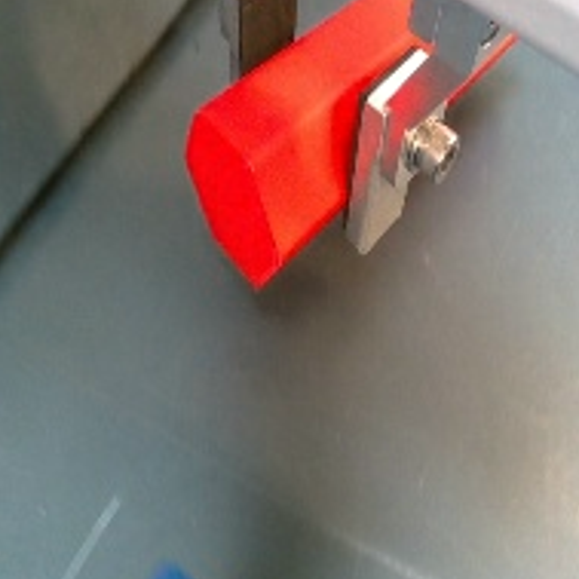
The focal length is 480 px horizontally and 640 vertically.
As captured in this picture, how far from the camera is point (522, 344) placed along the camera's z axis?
0.500ft

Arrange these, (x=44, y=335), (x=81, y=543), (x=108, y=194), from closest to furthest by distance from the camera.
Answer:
(x=81, y=543) → (x=44, y=335) → (x=108, y=194)

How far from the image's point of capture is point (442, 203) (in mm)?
178

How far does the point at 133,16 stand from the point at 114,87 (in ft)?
0.089

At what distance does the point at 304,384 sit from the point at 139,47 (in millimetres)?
131

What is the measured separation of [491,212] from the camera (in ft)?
0.579

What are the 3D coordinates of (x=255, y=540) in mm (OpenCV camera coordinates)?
(-9, 48, 125)

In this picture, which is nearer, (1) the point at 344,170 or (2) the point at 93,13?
(1) the point at 344,170

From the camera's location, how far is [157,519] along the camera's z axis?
0.413 feet

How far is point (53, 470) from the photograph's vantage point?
13.0 centimetres

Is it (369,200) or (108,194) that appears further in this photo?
(108,194)

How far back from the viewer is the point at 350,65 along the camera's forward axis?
13.6 cm

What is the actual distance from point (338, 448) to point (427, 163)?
63 millimetres

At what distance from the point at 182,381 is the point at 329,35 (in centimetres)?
9.0

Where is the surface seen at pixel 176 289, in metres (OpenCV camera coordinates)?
(-0.037, 0.000, 0.157)

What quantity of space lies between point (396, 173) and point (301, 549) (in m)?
0.075

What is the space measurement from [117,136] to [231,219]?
8.1 cm

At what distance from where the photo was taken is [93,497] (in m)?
0.128

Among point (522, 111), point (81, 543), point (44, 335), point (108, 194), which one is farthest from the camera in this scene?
point (522, 111)

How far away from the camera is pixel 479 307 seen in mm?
158

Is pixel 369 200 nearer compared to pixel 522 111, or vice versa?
pixel 369 200

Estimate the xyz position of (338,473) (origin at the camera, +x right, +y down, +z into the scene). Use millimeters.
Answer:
(13, 38, 133)

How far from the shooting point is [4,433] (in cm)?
13.4
